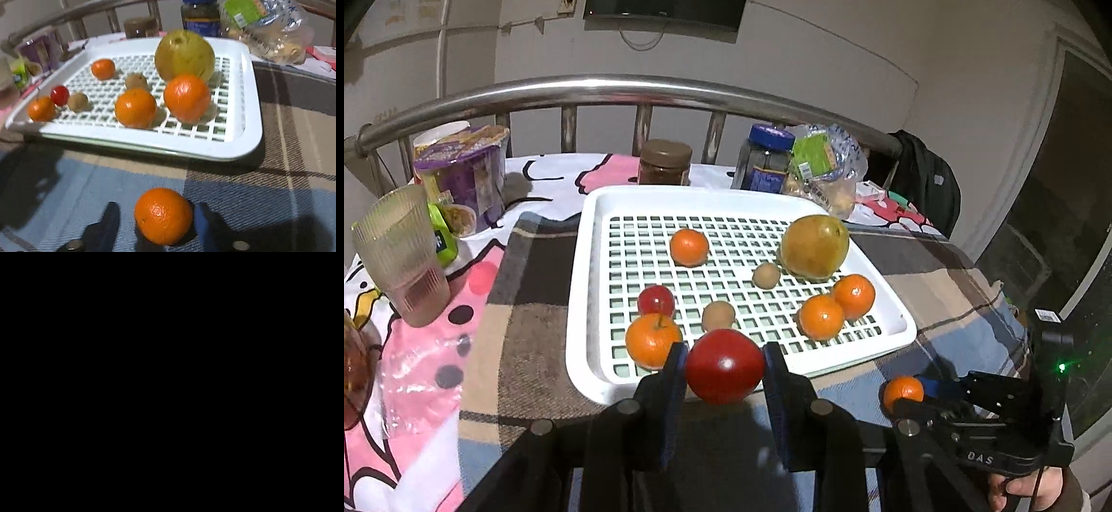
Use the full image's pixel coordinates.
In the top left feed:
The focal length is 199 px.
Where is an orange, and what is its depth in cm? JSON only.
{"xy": [163, 216], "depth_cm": 11.4}
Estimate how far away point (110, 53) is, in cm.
35.2
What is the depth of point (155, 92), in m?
0.238
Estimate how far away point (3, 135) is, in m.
0.264
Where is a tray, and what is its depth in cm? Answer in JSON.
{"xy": [248, 121], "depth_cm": 14.7}
